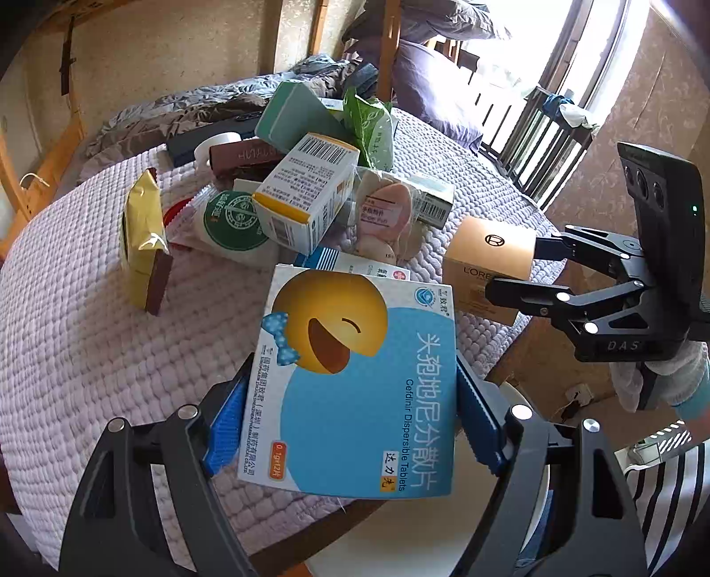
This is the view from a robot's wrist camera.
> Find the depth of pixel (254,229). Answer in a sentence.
I'd estimate 15.8 cm.
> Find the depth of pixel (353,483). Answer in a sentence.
I'd estimate 7.3 cm.
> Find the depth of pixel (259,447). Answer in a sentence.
I'd estimate 7.7 cm.
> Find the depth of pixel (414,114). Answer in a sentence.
I'd estimate 80.4 cm.
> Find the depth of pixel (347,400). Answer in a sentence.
I'd estimate 8.8 cm.
